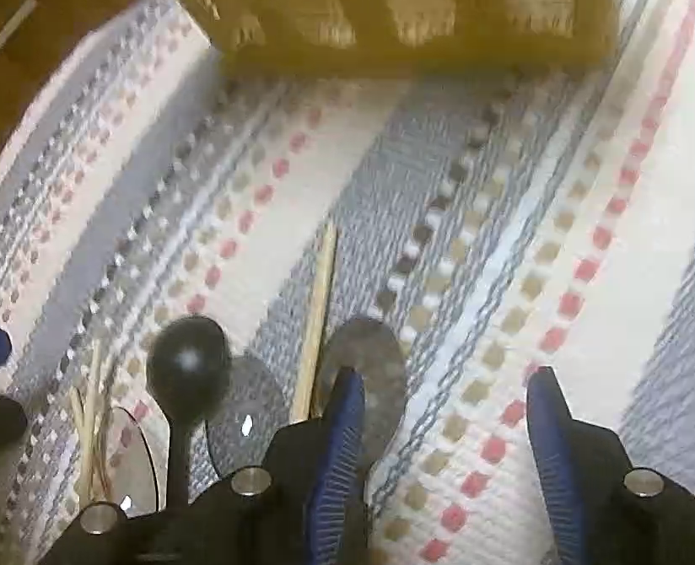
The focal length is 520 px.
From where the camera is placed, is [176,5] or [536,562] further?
[176,5]

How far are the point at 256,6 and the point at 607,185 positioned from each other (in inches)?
6.14

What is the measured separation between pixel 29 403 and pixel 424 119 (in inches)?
9.52

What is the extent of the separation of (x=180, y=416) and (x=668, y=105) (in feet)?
0.74

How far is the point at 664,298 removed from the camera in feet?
0.48

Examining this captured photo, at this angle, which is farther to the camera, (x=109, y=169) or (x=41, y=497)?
(x=109, y=169)

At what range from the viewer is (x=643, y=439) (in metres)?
0.14

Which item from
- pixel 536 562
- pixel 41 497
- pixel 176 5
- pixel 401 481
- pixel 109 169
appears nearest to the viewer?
pixel 536 562

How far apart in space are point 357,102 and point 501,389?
13.2 centimetres

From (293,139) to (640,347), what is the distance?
0.525 ft

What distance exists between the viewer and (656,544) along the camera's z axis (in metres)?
0.06

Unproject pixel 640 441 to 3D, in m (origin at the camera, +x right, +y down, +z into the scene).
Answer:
(0.088, 0.051, 0.137)

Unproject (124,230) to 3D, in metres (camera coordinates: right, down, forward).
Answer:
(-0.111, -0.024, 0.240)

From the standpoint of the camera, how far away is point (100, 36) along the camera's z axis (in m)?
0.32

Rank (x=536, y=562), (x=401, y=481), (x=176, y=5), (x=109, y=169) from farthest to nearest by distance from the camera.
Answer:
(x=176, y=5) → (x=109, y=169) → (x=401, y=481) → (x=536, y=562)

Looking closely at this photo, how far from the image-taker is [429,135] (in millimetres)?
195

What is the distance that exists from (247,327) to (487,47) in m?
0.14

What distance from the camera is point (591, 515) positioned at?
71 millimetres

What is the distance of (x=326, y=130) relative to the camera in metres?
0.21

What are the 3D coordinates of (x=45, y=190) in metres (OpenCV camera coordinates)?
(-0.190, -0.053, 0.280)

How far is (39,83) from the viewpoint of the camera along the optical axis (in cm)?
44.9

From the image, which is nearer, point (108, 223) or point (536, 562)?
point (536, 562)

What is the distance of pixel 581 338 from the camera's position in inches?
6.04
